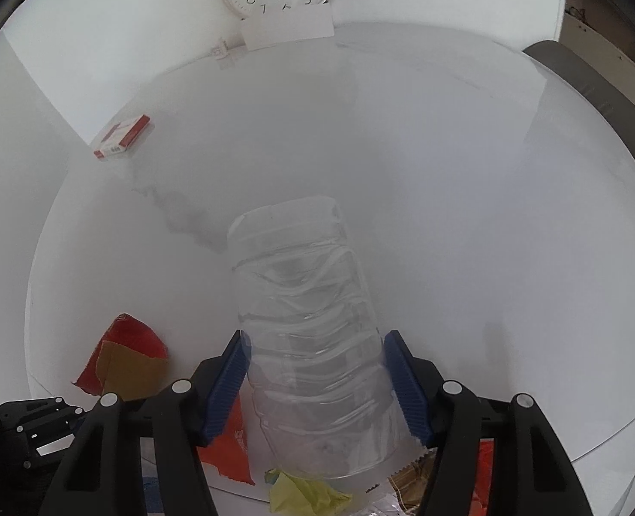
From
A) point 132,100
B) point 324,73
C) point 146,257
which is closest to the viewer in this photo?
point 146,257

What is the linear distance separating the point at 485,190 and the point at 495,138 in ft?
0.296

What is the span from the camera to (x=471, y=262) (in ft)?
0.577

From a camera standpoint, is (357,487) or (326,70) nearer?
(357,487)

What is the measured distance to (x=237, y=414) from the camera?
0.144 m

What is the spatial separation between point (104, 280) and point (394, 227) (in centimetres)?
31.2

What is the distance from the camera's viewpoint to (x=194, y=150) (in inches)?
11.46

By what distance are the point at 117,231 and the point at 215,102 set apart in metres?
0.243

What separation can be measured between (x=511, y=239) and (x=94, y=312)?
427mm

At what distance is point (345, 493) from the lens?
0.402 feet

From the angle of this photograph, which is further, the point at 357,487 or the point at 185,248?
the point at 185,248

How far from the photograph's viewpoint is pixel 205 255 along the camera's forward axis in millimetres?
218

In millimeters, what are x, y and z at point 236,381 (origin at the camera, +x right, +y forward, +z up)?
(-32, 91, -48)

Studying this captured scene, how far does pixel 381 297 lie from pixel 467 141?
0.643ft

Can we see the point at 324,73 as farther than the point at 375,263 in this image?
Yes

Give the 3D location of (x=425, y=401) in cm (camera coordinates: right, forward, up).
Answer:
(3.3, 6.7, -4.3)

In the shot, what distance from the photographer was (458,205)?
0.198 meters

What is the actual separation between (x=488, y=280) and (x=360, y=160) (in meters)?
0.152

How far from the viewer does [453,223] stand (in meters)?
0.192

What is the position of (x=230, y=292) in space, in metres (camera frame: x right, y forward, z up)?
(-0.069, 0.200, -0.026)

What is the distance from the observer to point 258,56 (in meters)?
0.406

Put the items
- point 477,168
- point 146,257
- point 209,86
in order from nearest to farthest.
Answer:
point 477,168 → point 146,257 → point 209,86

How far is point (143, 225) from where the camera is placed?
0.253 m
